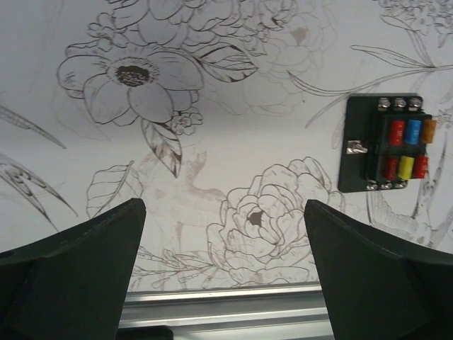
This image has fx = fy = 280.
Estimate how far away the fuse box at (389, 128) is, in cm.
24.8
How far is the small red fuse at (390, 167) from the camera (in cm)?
24.2
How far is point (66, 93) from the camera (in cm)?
19.6
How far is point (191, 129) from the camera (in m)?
0.218
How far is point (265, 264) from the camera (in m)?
0.265
